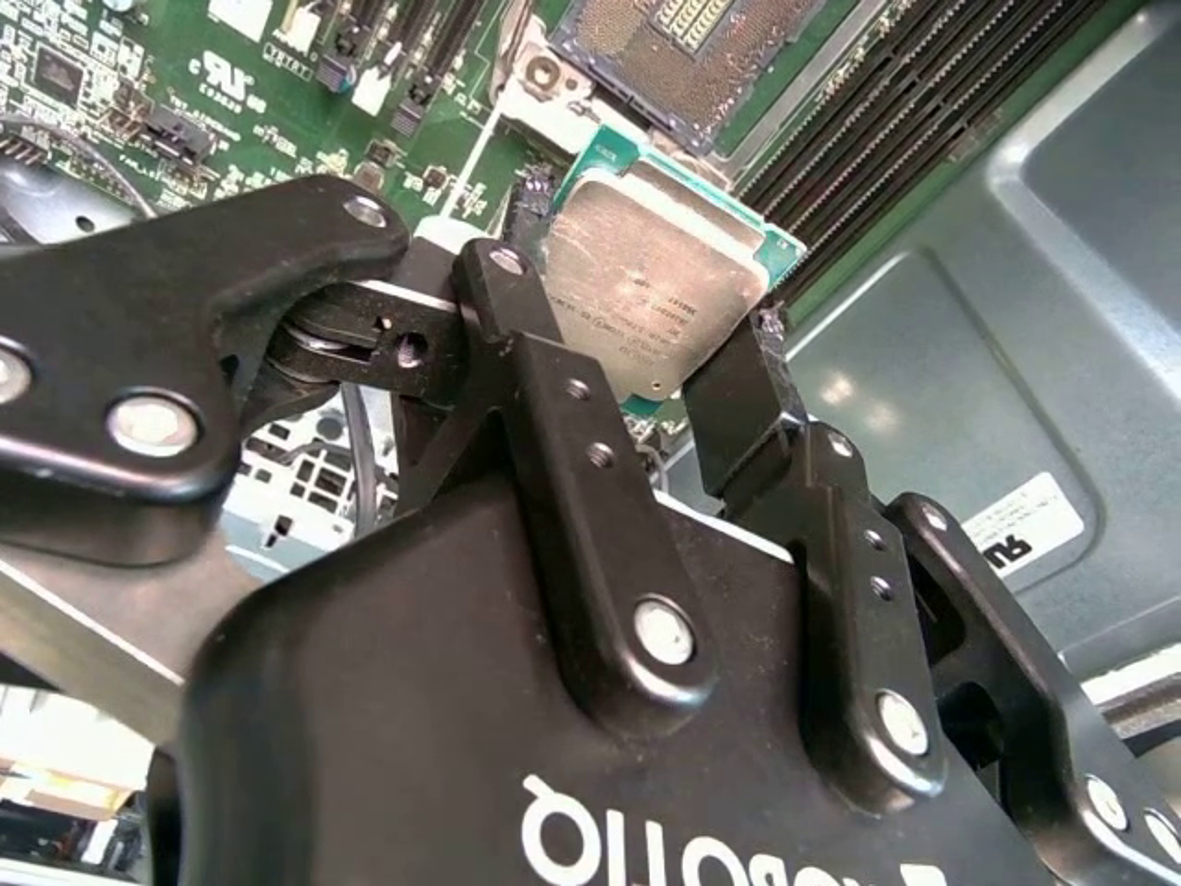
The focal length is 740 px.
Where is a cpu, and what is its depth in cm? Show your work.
Location: (654, 257)
Endpoints: (554, 216), (728, 332)
Apparent span = √((728 - 554)² + (332 - 216)²) = 209 px
True span ≈ 4.4 cm
Depth = focal length × true span / apparent span = 740 × 4.4 / 209 = 15.6 cm
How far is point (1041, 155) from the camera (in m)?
0.194
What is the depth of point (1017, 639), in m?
0.108
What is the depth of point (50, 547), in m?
0.060
